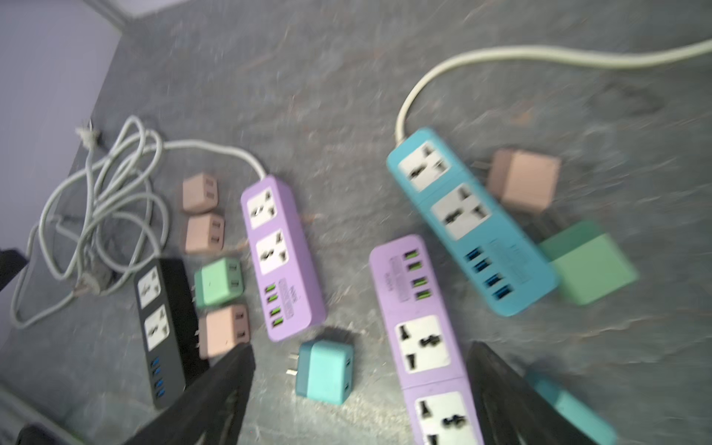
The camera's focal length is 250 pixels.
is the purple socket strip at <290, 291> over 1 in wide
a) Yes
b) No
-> a
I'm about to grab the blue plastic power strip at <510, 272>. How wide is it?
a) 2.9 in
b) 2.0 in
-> b
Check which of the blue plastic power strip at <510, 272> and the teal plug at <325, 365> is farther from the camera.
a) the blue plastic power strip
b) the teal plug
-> b
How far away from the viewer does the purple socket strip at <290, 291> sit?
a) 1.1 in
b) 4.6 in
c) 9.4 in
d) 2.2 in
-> c
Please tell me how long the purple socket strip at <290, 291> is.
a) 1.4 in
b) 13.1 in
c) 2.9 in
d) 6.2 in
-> d
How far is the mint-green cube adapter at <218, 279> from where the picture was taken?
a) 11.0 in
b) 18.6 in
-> a
